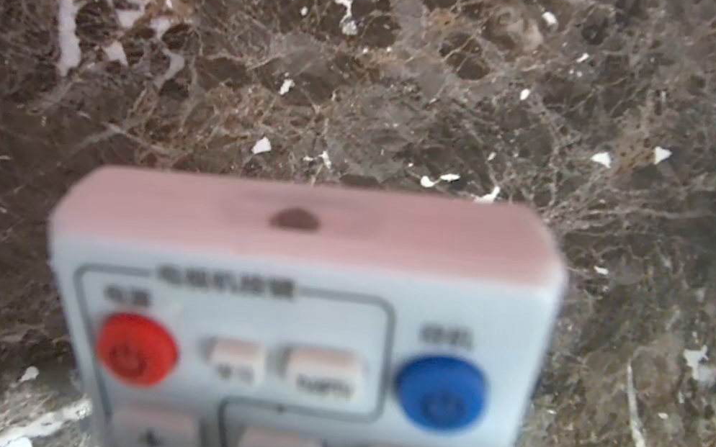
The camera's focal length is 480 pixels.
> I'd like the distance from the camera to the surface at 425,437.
Around 5.5 centimeters.
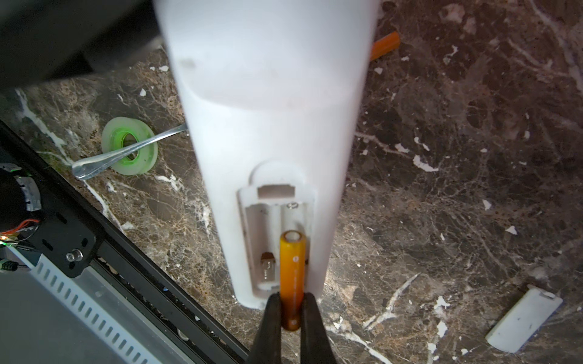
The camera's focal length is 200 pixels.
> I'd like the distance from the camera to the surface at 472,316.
Around 18.1 centimeters.
